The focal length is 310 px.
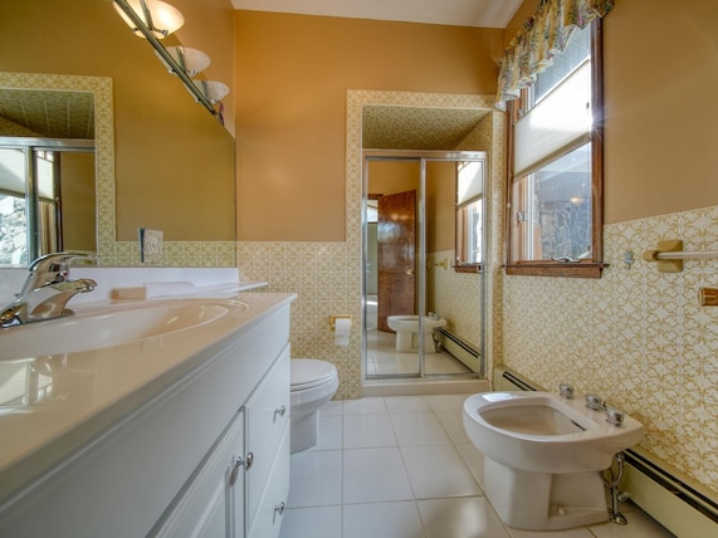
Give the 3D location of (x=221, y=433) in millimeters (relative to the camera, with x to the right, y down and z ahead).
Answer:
(-251, 302, 570)

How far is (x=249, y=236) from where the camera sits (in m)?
2.08

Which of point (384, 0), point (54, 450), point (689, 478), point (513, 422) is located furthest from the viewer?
point (384, 0)

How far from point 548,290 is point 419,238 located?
41.3 inches

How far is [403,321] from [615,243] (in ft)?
5.80

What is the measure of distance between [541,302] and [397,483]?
3.93 ft

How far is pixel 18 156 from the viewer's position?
0.75m

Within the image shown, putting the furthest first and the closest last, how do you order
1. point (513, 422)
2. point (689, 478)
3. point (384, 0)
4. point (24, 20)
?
point (384, 0), point (513, 422), point (689, 478), point (24, 20)

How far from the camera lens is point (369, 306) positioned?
8.57 ft

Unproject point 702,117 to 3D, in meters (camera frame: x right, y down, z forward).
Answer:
(1.06, -0.47, 0.91)

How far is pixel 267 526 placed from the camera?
2.76ft

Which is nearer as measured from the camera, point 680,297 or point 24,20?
point 24,20

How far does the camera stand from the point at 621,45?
1.20 meters

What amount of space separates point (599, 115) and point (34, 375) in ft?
6.11

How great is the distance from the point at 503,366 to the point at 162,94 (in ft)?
8.09

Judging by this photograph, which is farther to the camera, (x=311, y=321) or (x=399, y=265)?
(x=399, y=265)

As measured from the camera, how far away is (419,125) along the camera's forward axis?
240cm

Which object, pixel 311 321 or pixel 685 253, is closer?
pixel 685 253

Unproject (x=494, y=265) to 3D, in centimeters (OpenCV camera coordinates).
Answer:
(96, -2, 213)

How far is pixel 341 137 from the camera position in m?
2.08

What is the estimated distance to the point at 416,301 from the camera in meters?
2.78

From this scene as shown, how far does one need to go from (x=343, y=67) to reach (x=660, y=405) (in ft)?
7.91

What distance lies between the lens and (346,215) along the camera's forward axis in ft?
6.86
